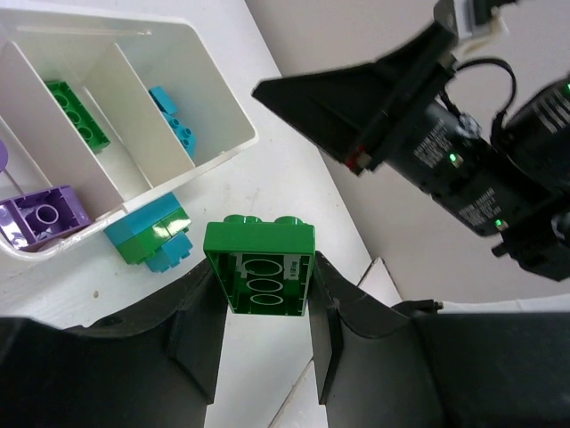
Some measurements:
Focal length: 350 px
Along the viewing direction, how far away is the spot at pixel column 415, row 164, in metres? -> 0.249 metres
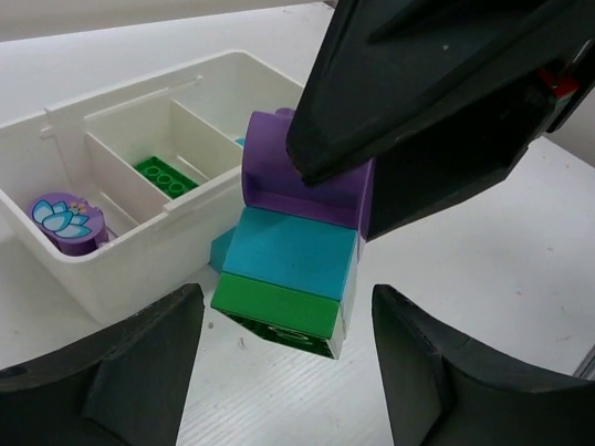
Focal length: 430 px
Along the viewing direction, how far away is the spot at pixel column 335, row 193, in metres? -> 0.112 metres
